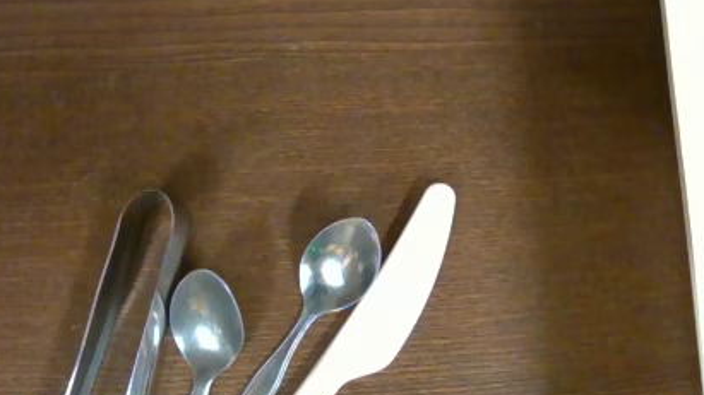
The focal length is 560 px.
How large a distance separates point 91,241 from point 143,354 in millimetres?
48

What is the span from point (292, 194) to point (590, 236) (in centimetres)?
11.5

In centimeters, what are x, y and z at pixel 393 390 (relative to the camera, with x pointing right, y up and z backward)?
(1.5, -7.2, -20.3)

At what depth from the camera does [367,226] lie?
198 millimetres

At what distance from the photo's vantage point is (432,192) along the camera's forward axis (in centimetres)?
21.3

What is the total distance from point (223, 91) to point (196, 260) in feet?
0.221

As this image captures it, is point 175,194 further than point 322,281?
Yes

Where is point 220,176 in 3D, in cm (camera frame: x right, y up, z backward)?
(-5.1, 0.8, -21.9)

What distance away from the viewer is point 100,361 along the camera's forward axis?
0.210 metres

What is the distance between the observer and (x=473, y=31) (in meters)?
0.223

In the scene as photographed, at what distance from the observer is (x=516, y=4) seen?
22.4 cm

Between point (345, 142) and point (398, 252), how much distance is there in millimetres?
47

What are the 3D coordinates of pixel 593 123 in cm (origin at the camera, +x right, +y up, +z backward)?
(9.4, 2.8, -21.6)

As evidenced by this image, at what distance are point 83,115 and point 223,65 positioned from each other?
59mm

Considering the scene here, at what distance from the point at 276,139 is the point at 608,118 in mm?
129

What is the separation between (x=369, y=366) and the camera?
0.669 feet

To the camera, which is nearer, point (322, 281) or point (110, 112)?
point (322, 281)

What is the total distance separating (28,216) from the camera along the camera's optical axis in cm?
22.0

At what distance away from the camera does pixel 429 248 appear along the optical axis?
0.209m

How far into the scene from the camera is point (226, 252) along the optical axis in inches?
8.43
